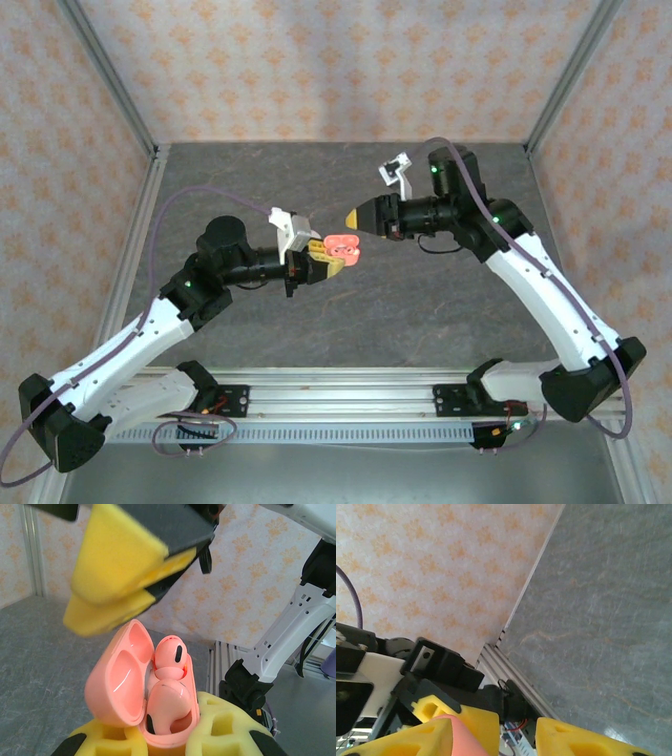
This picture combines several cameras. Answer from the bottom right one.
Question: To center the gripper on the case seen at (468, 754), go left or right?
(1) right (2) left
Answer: 2

